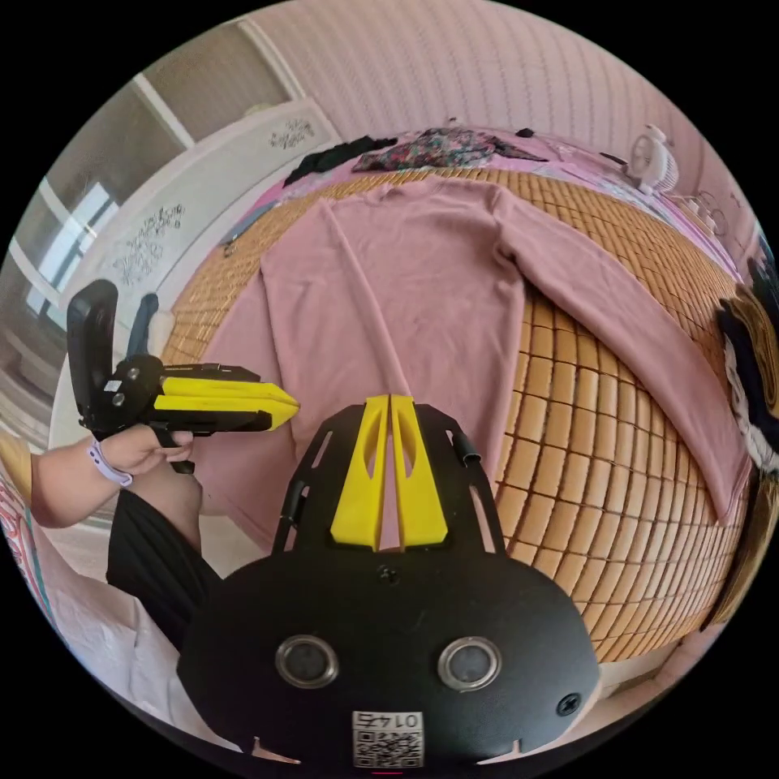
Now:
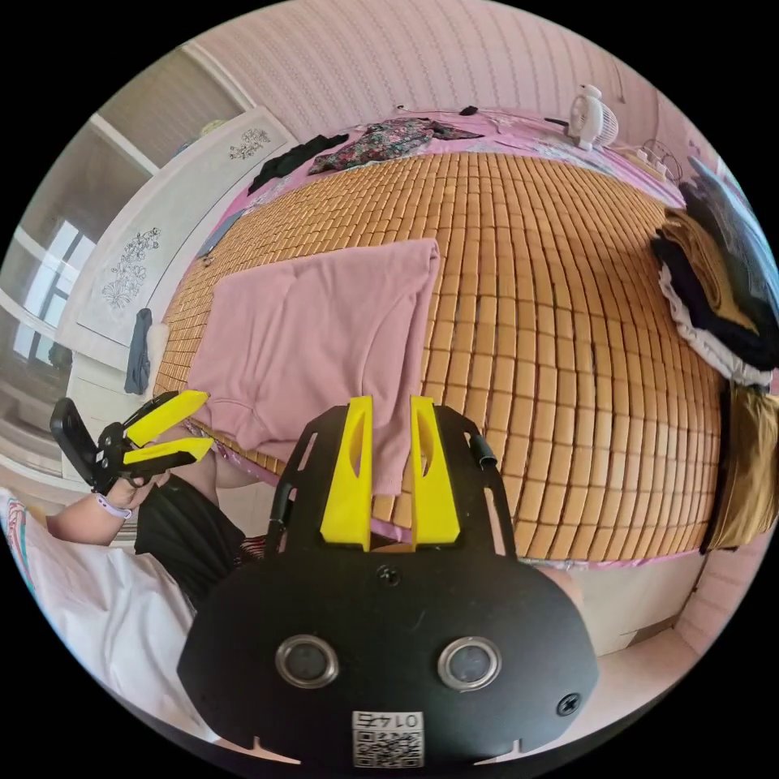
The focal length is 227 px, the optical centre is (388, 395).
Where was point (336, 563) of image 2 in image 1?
on the gripper
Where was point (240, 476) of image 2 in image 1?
[231, 504]
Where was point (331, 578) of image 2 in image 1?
on the gripper
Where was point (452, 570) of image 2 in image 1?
on the gripper
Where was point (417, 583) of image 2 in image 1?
on the gripper
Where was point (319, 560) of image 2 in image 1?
on the gripper
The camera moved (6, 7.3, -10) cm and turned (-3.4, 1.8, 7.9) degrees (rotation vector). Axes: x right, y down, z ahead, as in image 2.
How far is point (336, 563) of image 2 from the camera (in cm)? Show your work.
Match in image 1: it moves with the camera, so can't triangulate
Depth ≈ 4.7 cm
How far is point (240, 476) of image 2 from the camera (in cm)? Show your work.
Match in image 1: (231, 504)
Lens distortion: too large to triangulate
Depth ≈ 60.5 cm
